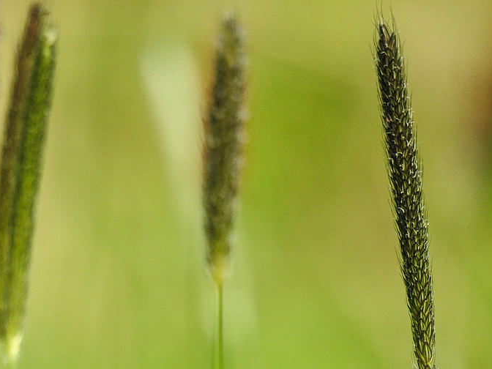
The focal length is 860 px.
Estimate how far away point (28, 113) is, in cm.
16.8
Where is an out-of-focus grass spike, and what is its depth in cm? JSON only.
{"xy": [225, 145], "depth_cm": 18.7}
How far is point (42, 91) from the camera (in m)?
0.168
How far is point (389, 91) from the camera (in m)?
0.147
